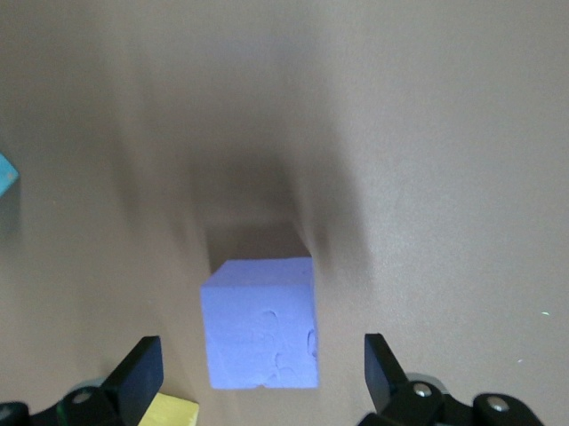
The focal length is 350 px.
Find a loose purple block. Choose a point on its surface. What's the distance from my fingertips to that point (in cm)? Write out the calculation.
Where the fingertips would meet: pixel (264, 339), depth ≈ 16.4 cm
Loose purple block: pixel (261, 334), depth ≈ 17.2 cm
Ahead = object depth - fingertip depth = 17.2 - 16.4 = 0.8 cm
Right of the fingertips ≈ -0.2 cm
Down from the fingertips ≈ 0.0 cm
Distance = sqrt(ahead^2 + right^2 + down^2) = sqrt(0.8^2 + (-0.2)^2 + 0.0^2) = 0.8 cm
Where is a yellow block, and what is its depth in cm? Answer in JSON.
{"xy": [170, 413], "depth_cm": 23.0}
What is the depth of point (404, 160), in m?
0.215
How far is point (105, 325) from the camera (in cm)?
25.1
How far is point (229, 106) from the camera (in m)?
0.223
